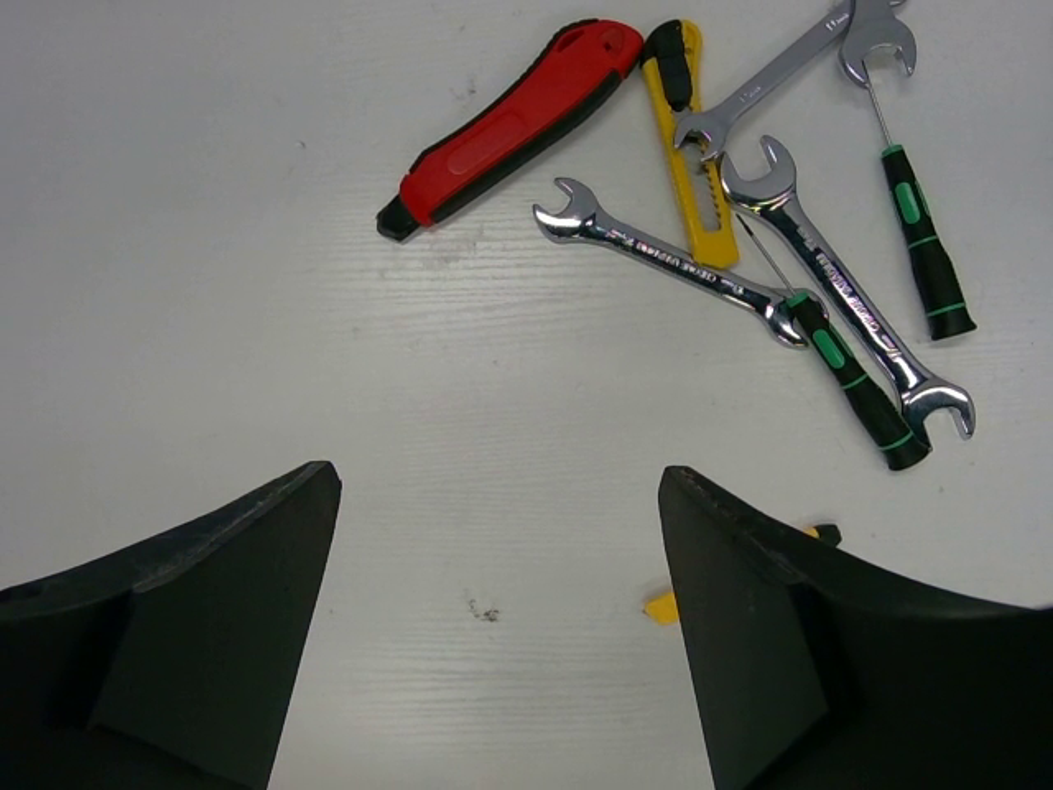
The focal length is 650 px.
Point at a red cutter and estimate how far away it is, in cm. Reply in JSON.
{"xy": [502, 124], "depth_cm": 31.5}
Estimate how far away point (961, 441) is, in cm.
31.2
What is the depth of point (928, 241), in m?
0.306
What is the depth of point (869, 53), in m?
0.315
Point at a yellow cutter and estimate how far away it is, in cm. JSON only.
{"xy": [691, 157], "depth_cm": 32.2}
